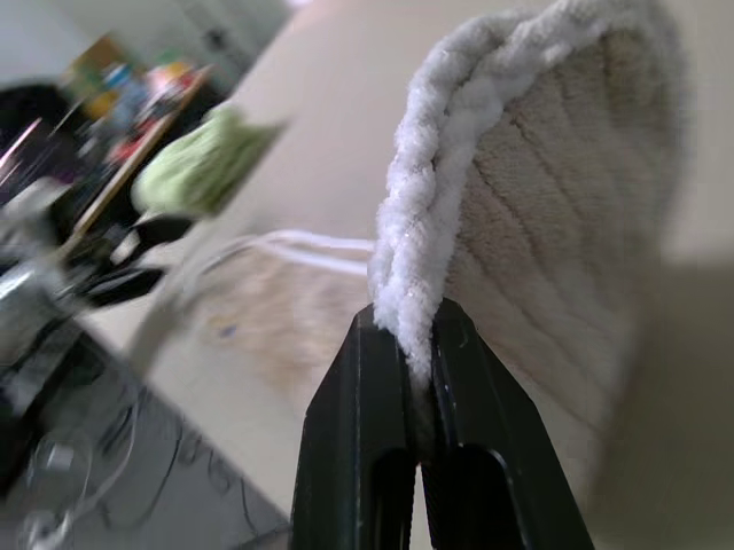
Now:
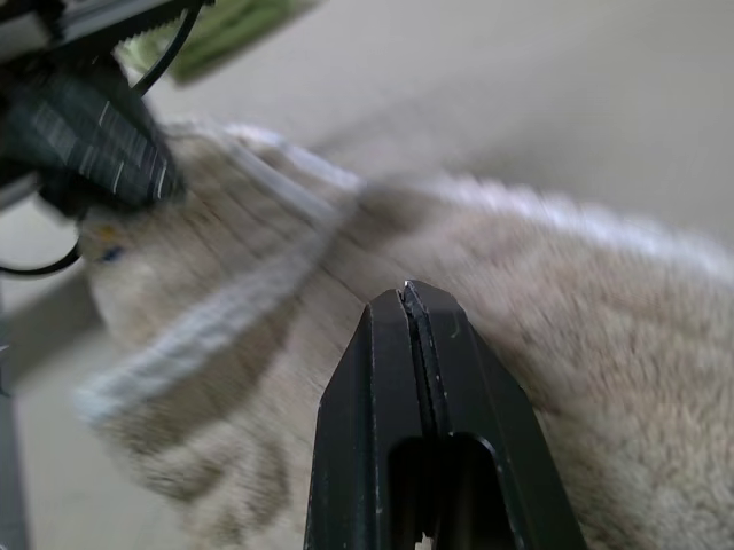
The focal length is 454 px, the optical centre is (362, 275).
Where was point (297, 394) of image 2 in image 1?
hidden
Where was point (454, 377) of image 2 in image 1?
on the gripper
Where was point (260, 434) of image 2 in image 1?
hidden
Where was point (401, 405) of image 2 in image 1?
on the gripper
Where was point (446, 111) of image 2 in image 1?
hidden
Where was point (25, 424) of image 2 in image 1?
[237, 435]
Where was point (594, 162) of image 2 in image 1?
hidden
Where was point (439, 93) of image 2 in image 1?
hidden
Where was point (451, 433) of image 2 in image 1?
on the gripper
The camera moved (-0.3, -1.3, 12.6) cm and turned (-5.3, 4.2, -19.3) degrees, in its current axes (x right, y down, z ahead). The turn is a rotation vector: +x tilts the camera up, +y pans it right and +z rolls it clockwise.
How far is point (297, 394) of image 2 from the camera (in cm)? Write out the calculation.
Match in image 1: hidden, so can't triangulate
Estimated depth: about 10.6 cm
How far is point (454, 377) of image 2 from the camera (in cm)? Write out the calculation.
Match in image 1: it moves with the camera, so can't triangulate
Estimated depth: about 6.5 cm
